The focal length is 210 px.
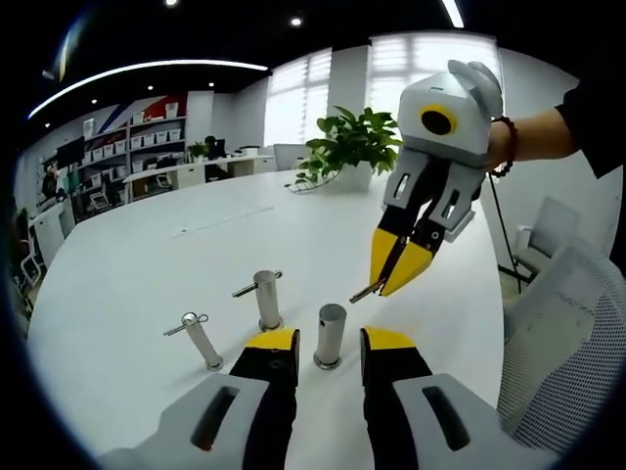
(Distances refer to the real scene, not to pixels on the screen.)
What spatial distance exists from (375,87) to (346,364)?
10.019 feet

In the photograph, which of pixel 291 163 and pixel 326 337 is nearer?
pixel 326 337

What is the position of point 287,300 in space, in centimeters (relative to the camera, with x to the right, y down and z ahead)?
(-4.6, 7.4, 23.8)

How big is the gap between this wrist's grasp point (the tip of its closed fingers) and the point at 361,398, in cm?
7.7

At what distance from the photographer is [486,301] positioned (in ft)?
0.771

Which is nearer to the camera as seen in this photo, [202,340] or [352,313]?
[202,340]

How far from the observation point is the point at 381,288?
0.528 ft

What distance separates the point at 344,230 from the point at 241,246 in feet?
0.706

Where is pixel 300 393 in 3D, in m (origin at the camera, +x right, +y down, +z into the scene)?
(-0.020, 0.125, 0.133)

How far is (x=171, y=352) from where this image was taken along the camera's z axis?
0.140 meters

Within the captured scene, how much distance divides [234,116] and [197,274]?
6.142 metres

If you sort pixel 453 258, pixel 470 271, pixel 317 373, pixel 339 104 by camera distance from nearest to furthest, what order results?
pixel 317 373, pixel 470 271, pixel 453 258, pixel 339 104

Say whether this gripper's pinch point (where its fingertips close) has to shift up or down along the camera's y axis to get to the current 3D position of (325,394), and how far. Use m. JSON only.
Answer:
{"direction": "down", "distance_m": 0.068}

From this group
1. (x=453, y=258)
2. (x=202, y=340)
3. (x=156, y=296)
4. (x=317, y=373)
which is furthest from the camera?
(x=453, y=258)

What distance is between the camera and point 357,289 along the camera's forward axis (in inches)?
10.43

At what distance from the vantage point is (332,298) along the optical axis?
0.247 m

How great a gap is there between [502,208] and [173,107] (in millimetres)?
6360

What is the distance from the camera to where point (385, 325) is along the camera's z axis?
0.680 ft

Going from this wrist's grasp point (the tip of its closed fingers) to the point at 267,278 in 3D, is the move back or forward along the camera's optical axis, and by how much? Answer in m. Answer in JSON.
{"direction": "forward", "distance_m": 0.055}

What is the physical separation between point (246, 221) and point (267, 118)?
14.507ft

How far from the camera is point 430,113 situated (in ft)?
0.347

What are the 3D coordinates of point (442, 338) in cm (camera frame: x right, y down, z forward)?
(13.0, 11.1, 18.4)

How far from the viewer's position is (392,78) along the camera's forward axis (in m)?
2.016

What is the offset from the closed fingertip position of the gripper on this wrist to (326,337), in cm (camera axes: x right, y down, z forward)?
(-0.3, 1.5, 2.7)

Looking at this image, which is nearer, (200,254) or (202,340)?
(202,340)

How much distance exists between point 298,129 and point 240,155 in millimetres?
1184

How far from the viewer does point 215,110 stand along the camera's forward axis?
4.248m
